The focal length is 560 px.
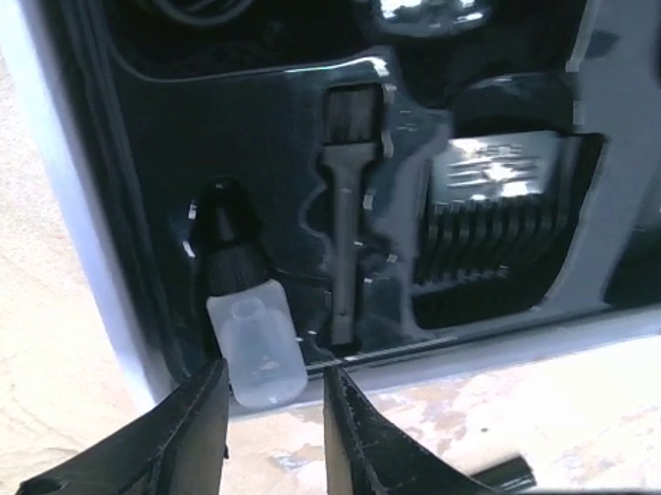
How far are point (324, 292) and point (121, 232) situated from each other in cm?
5.7

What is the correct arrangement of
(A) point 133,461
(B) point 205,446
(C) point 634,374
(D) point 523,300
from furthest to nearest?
(C) point 634,374 → (D) point 523,300 → (B) point 205,446 → (A) point 133,461

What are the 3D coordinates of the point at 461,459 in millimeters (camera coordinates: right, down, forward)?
(81, 131, 342)

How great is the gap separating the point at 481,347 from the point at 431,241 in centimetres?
4.7

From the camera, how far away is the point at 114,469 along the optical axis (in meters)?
0.075

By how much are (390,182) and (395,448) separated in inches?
2.75

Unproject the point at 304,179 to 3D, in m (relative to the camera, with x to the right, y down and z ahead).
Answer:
(-0.006, -0.016, 0.131)

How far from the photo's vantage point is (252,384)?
0.487 ft

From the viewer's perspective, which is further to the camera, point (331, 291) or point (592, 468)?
point (592, 468)

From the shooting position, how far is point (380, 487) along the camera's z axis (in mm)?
69

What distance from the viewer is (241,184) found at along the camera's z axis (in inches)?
5.00

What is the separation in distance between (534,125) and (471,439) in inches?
9.19

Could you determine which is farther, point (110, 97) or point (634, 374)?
point (634, 374)

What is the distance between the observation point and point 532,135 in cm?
15.0

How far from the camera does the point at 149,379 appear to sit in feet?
0.478

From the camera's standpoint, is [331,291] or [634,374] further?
[634,374]

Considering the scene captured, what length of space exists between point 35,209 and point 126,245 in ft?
0.230

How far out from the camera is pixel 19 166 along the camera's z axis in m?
0.165

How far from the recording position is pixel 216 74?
112 mm

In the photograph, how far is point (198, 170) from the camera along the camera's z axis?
12.1cm

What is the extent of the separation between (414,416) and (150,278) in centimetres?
20.5

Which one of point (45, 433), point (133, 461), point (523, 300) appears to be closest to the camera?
point (133, 461)

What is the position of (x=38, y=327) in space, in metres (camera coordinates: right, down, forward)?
(-0.109, 0.030, 0.202)
